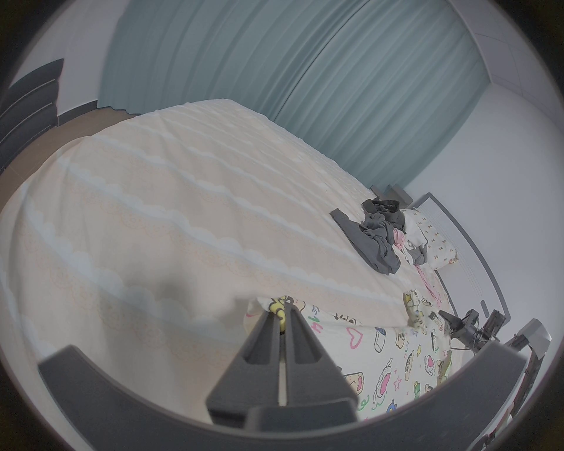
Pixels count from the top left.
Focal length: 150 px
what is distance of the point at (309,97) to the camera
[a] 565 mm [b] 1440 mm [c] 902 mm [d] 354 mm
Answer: c
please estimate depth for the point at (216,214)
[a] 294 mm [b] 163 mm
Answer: b
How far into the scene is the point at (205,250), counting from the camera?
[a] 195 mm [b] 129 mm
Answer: b
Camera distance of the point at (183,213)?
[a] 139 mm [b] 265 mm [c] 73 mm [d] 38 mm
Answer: a
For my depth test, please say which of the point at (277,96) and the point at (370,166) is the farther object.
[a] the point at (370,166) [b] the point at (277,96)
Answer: a
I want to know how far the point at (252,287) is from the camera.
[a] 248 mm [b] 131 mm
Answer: b
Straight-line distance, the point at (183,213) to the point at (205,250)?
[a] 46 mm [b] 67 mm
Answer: a
